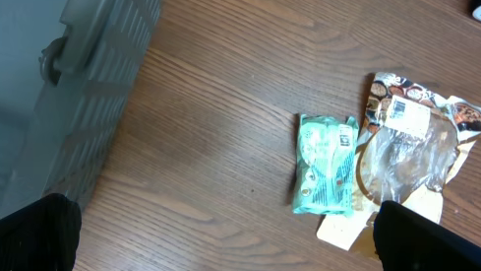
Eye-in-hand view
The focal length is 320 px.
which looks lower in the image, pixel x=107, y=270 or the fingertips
pixel x=107, y=270

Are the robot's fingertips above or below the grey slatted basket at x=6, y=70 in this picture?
below

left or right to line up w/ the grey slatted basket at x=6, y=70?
left

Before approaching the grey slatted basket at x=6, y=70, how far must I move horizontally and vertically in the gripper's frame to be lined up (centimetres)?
left 26.5 cm, down 6.5 cm

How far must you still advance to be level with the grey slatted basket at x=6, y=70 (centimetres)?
29.2 cm

